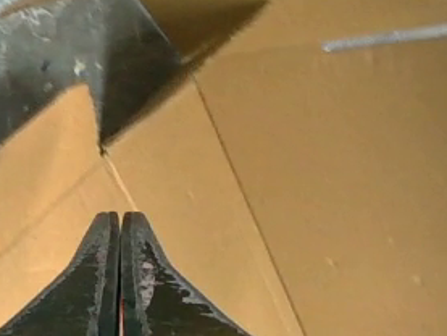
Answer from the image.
What's the z-distance of the cardboard at pixel (x=373, y=180) from the camera? 26.4 centimetres
Report the depth value at the point at (x=237, y=112). 27.2 centimetres
What distance is the point at (x=147, y=170) from the camera at? 25.4 centimetres
For this image, determine the depth of the point at (x=95, y=162). 23.1 centimetres
